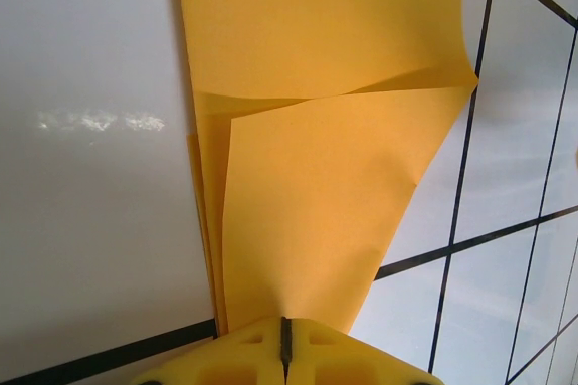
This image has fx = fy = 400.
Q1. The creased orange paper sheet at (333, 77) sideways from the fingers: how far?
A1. 1.0 centimetres to the right

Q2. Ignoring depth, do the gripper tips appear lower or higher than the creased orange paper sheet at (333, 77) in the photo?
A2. lower

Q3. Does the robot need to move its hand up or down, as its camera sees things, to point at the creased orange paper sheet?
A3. up

